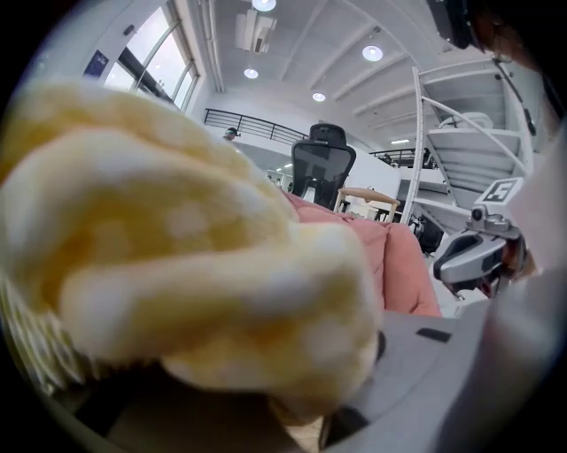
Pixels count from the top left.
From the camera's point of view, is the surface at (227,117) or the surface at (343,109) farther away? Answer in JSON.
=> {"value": "surface at (343,109)"}
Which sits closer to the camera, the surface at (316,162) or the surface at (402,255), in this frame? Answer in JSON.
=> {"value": "surface at (402,255)"}
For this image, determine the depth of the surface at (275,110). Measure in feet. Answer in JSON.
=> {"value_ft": 16.2}
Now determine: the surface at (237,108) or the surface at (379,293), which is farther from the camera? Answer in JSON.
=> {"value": "surface at (237,108)"}
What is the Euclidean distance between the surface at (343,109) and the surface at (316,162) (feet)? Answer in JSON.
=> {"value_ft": 25.6}
